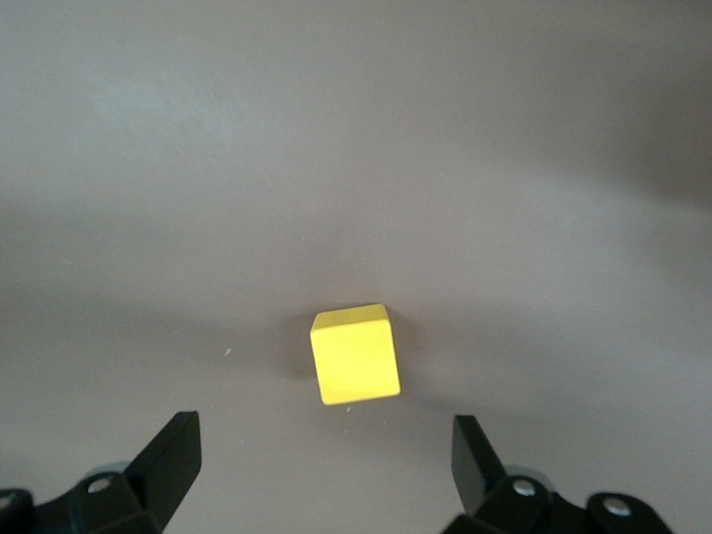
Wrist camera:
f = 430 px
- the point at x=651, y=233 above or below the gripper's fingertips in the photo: above
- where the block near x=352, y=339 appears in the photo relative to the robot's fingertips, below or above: above
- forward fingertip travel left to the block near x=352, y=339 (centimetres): 10.2
